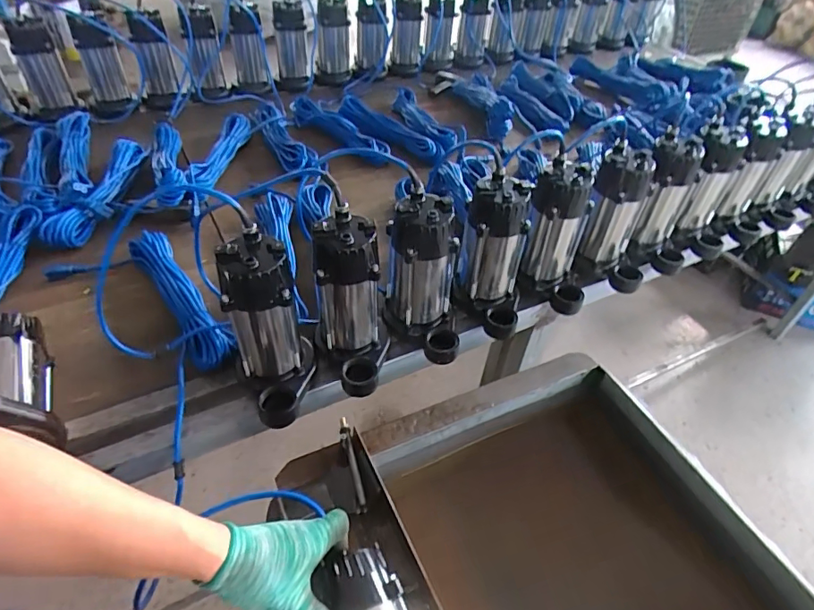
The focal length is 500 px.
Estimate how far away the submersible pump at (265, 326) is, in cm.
68.2
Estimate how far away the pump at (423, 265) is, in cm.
77.3
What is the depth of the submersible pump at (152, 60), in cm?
138.9
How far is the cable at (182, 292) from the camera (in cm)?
84.8
